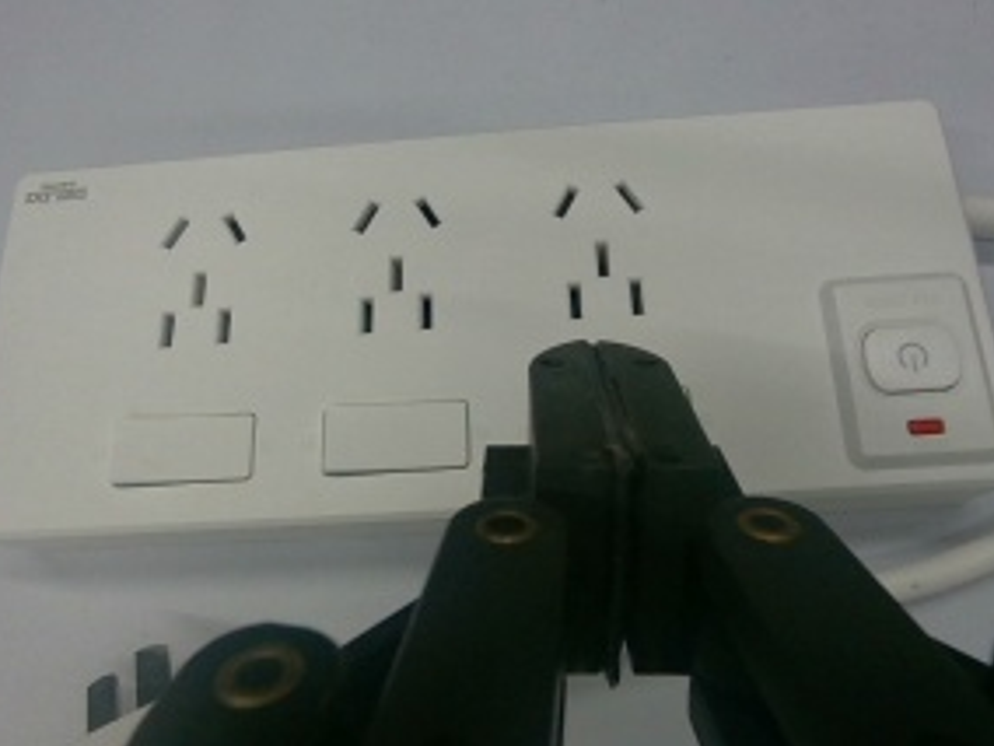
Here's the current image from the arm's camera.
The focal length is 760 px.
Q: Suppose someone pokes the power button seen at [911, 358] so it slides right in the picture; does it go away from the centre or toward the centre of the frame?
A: Away from the centre.
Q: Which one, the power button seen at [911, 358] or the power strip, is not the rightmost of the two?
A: The power strip.
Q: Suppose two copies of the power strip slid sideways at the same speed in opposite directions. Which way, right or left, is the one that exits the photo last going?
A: Right.
